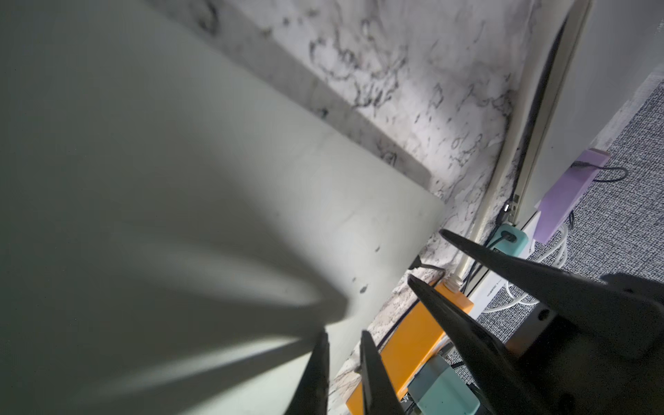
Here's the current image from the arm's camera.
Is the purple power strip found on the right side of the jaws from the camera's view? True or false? true
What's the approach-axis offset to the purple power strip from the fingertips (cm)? approx. 21.9 cm
